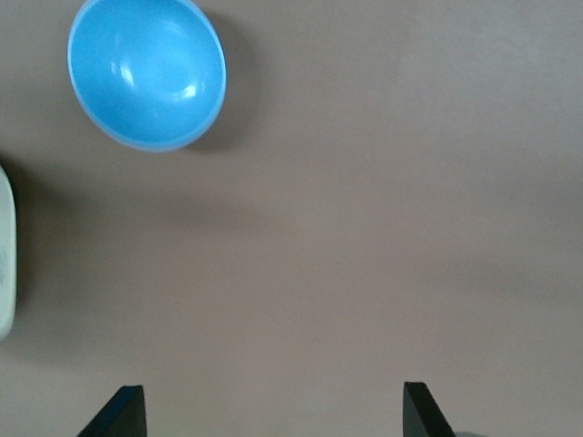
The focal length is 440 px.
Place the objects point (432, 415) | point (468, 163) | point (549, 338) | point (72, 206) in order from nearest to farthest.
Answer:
point (432, 415)
point (468, 163)
point (72, 206)
point (549, 338)

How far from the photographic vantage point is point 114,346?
0.54 metres

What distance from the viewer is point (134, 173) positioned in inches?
18.37

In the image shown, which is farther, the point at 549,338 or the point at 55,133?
the point at 549,338

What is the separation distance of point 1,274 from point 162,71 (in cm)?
27.4

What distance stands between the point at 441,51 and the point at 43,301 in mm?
522

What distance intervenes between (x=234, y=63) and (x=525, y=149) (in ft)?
1.01

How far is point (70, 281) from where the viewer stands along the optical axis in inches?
20.16

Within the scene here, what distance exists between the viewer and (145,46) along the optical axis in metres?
0.41

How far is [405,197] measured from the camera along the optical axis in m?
0.47

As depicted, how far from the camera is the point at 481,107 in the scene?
0.43 m

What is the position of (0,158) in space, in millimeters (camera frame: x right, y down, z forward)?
(-306, -63, 465)

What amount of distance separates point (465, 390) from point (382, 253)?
0.23 metres

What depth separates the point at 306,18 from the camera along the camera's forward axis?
1.349ft

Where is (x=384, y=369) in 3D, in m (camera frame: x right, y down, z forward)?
(0.117, 0.190, 0.542)

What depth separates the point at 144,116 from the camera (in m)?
0.42

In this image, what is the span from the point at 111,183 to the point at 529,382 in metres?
0.56

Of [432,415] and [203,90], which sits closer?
[432,415]

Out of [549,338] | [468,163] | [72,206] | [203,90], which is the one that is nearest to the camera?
[203,90]

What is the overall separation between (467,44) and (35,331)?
1.918 ft

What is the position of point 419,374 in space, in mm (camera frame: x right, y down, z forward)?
(162, 199, 544)

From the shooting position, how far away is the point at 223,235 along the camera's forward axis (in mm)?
487

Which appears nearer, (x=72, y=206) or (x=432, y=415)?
(x=432, y=415)
